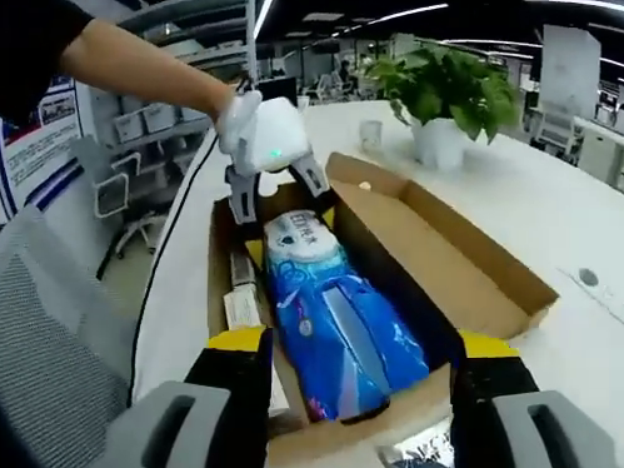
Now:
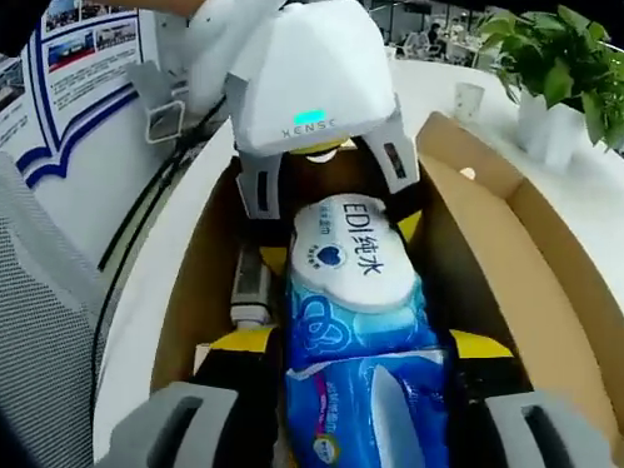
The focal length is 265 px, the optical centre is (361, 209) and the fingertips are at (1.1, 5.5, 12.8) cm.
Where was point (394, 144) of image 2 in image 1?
[312, 170]
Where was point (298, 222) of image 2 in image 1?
[266, 229]
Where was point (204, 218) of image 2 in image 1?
[211, 233]
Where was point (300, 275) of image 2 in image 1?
[274, 251]
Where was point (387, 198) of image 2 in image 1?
[313, 205]
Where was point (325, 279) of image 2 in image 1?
[288, 250]
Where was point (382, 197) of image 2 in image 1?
[310, 207]
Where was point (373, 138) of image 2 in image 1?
[300, 166]
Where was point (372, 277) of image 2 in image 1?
[313, 245]
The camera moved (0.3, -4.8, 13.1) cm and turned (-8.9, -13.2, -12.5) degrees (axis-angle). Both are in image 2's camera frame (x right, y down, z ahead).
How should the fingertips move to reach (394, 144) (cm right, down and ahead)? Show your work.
Match in image 1: (312, 170)
Lens distortion: too large to triangulate
Depth ≈ 15.8 cm
Right of the camera = (x − centre x) × depth / focal length = (394 − 361) × 15.8 / 265 = 2.0 cm
Down from the camera = (y − centre y) × depth / focal length = (144 − 209) × 15.8 / 265 = -3.9 cm
From the fingertips = (right, down, depth) − fingertips = (2.0, -3.9, 15.8) − (1.1, 5.5, 12.8) = (0.9, -9.4, 3.0) cm
Between the fingers? no
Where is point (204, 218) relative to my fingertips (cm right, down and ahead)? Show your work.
Match in image 1: (211, 233)
Lens distortion: too large to triangulate
Depth ≈ 14.4 cm
Right of the camera ≈ -9.8 cm
Down from the camera ≈ 0.5 cm
From the fingertips = (right, down, depth) − fingertips = (-9.8, 0.5, 14.4) − (1.1, 5.5, 12.8) = (-10.9, -5.0, 1.6) cm
Between the fingers? no
